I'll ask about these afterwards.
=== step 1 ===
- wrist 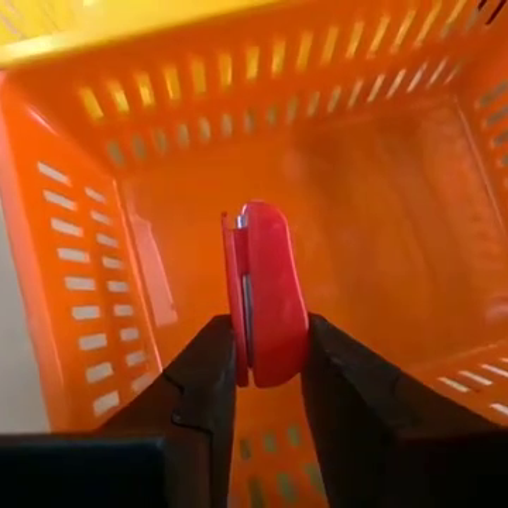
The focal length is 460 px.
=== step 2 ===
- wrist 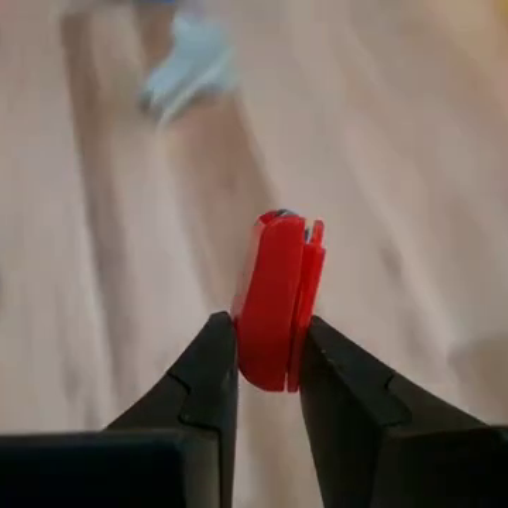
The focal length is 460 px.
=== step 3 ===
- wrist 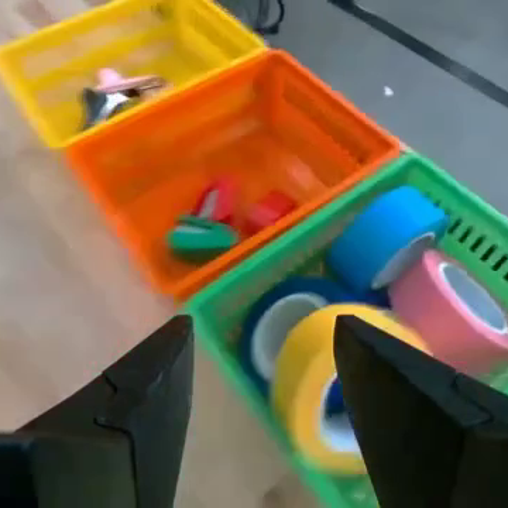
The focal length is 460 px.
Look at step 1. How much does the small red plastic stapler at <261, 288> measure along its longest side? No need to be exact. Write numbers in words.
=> Four centimetres.
